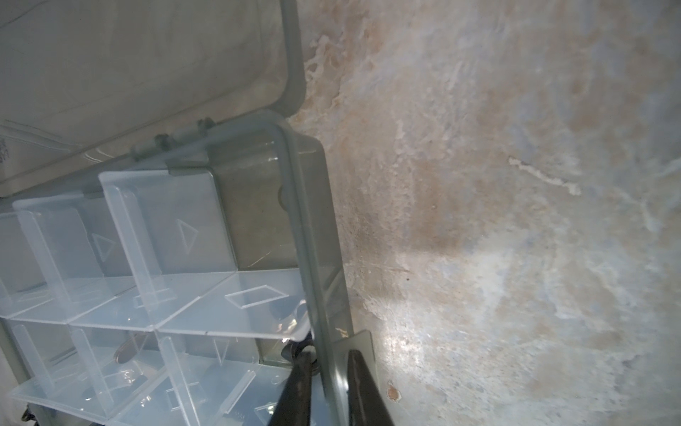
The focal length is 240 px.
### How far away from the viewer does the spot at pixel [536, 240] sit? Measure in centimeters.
9.9

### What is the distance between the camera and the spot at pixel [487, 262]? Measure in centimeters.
10.7

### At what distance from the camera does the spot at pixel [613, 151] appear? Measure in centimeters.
8.5

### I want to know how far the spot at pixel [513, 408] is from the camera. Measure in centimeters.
11.9

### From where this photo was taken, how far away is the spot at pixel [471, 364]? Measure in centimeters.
12.1

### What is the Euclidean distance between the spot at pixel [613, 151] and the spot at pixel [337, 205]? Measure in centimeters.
10.5

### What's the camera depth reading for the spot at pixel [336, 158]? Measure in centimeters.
11.8

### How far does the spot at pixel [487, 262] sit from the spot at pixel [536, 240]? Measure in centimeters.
2.0

